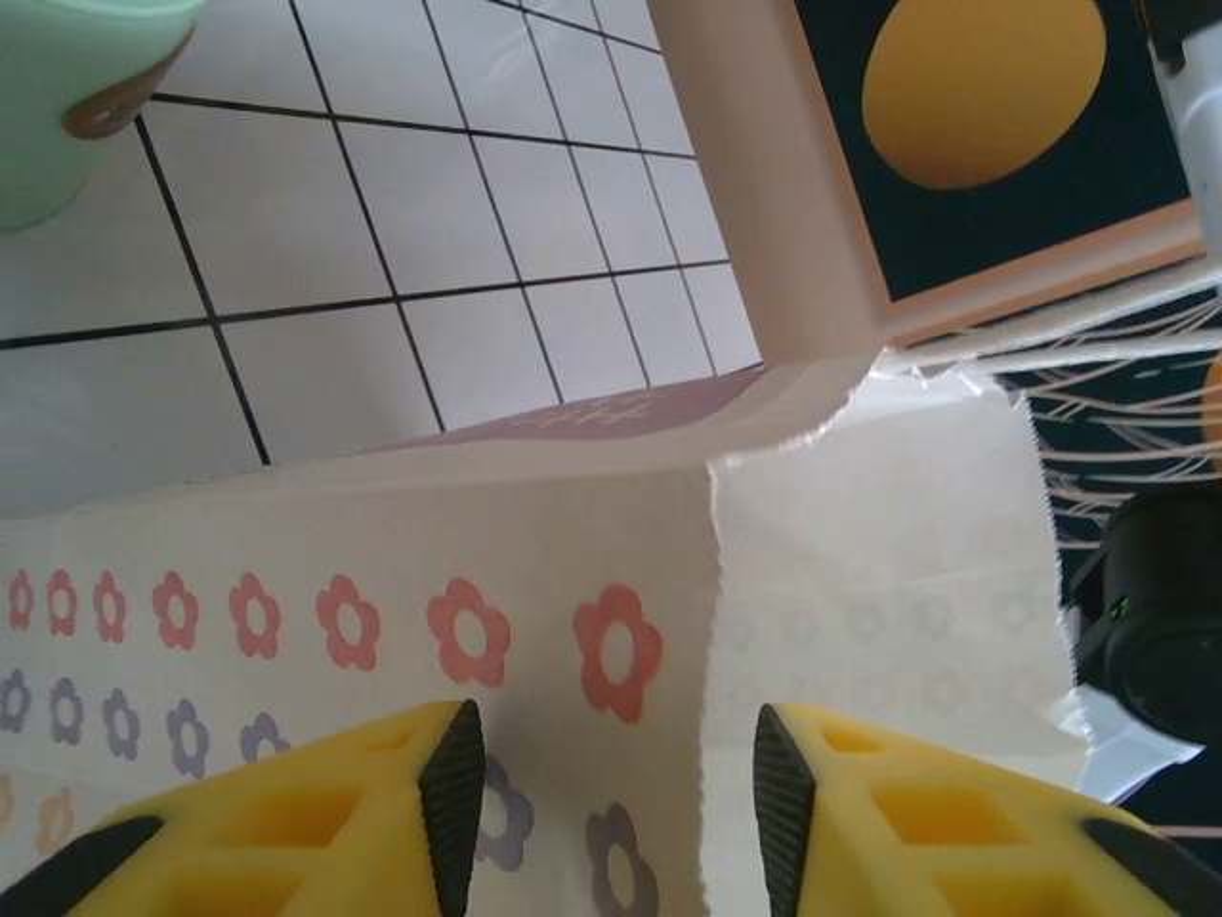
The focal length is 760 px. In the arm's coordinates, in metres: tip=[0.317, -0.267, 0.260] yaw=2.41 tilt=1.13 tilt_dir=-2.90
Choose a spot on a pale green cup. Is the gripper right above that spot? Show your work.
Pale green cup: at (83, 62)
Where the gripper would land: (618, 737)
Error right in the image ≈ -0.057 m
Error up in the image ≈ 0.167 m
Image right, in the arm's axes = (cos(yaw), sin(yaw)) = (cos(2.41), sin(2.41)) = (-0.744, 0.668)
Image up, in the arm's axes = (-sin(yaw), cos(yaw)) = (-0.668, -0.744)
Move = error right × image right + error up × image up = -0.057 × (-0.744, 0.668) + 0.167 × (-0.668, -0.744) = (-0.069, -0.162) m
Goal = tip + move = (0.317, -0.267) + (-0.069, -0.162) = (0.248, -0.429) m
Length of the move = √((-0.069)² + (-0.162)²) = 0.176 m
Lined up (within 0.02 m)? 0.176 ≥ 0.02, so no
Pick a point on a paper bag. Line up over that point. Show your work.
Paper bag: at (625, 572)
Where the gripper would land: (618, 737)
Error right in the image ≈ -0.010 m
Error up in the image ≈ 0.018 m
Image right, in the arm's axes = (cos(yaw), sin(yaw)) = (cos(2.41), sin(2.41)) = (-0.744, 0.668)
Image up, in the arm's axes = (-sin(yaw), cos(yaw)) = (-0.668, -0.744)
Move = error right × image right + error up × image up = -0.010 × (-0.744, 0.668) + 0.018 × (-0.668, -0.744) = (-0.005, -0.020) m
Goal = tip + move = (0.317, -0.267) + (-0.005, -0.020) = (0.312, -0.287) m
Length of the move = √((-0.005)² + (-0.020)²) = 0.021 m
Already lined up (within 0.02 m)? 0.021 ≥ 0.02, so no
